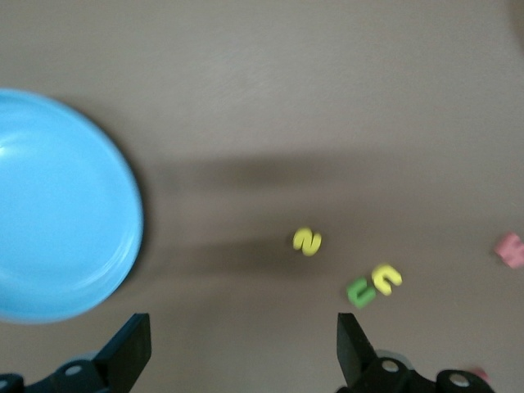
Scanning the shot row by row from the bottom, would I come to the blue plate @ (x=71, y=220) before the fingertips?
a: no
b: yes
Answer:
a
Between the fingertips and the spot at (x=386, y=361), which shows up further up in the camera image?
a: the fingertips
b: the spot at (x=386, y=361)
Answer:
a
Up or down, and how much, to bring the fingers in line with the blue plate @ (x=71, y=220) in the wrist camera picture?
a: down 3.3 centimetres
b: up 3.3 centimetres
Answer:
b
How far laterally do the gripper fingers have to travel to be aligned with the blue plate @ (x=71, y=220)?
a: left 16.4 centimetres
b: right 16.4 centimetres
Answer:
a
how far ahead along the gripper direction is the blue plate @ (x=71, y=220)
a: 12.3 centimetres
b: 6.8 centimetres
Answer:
a
